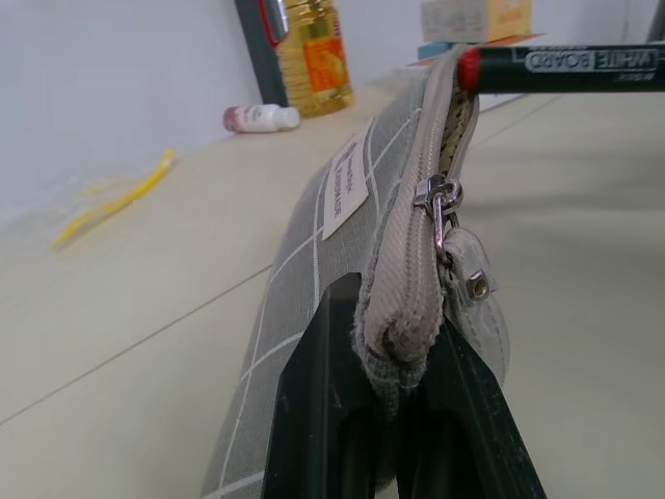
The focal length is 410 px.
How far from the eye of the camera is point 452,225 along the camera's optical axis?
0.083 metres

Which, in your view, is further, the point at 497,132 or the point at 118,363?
the point at 497,132

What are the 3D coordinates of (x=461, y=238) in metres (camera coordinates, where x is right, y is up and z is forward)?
(0.024, 0.002, 0.076)

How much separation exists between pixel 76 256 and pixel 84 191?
0.199 metres

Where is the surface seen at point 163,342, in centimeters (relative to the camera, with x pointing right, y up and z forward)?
(-9.1, -5.0, 22.2)

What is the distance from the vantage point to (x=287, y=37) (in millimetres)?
564

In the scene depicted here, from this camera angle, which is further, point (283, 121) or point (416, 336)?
point (283, 121)

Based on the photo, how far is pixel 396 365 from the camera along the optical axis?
61mm

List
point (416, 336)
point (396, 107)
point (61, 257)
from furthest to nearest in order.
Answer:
point (61, 257) → point (396, 107) → point (416, 336)

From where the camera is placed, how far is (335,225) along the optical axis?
0.453 ft

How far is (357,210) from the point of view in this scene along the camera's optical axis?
5.18 inches

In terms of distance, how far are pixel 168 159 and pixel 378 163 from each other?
450 millimetres

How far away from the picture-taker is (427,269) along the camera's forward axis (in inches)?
2.67

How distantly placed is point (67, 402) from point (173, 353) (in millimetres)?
53

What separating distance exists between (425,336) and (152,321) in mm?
220

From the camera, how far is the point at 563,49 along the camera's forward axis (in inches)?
6.18

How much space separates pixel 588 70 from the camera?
0.157 m

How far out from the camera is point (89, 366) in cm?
21.9

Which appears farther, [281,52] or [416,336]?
[281,52]

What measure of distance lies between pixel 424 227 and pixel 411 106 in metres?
0.077

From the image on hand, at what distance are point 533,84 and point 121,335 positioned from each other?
24.4cm

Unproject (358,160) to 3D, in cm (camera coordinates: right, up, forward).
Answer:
(1.0, 3.3, 14.9)

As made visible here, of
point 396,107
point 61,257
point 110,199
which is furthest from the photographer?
point 110,199
